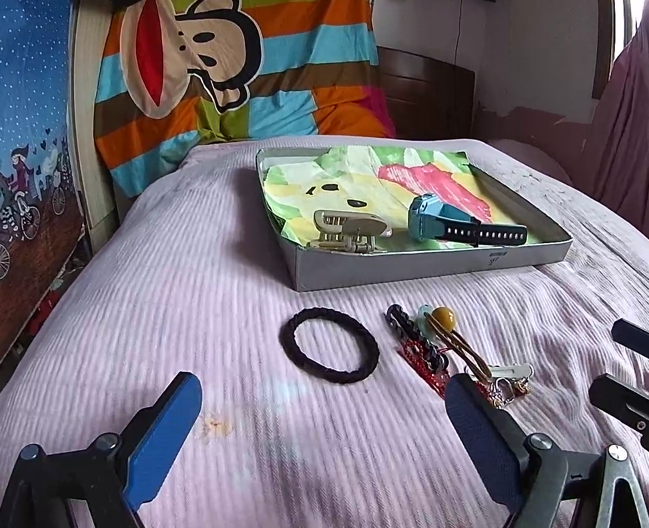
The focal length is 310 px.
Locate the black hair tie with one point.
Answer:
[329, 352]

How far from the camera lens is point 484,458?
7.0 centimetres

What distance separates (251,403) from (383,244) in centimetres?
19.1

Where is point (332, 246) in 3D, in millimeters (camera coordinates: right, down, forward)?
(6, -12, 230)

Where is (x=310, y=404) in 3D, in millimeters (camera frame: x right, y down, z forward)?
(-7, 67, 140)

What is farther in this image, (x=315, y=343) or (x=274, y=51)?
(x=274, y=51)

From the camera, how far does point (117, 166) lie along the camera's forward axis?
3.478 ft

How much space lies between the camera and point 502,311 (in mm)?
225

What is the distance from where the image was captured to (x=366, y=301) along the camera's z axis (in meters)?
0.219

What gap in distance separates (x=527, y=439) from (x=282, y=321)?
14.8cm

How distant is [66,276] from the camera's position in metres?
0.961

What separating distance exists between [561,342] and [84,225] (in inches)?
56.36

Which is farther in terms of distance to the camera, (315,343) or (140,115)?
(140,115)

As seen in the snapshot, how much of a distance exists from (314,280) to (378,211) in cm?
15.4

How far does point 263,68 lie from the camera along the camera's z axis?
1.217 metres

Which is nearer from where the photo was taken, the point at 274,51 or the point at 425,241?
the point at 425,241

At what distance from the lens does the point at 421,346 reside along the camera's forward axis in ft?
0.610

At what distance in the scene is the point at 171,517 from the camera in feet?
0.252
